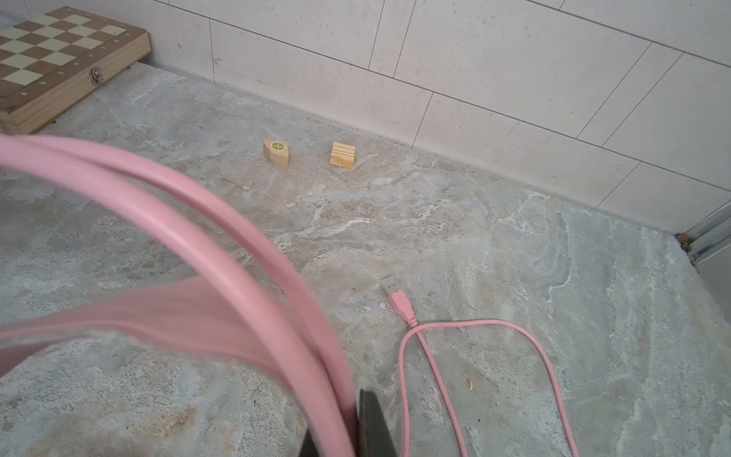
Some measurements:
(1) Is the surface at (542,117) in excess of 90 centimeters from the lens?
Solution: no
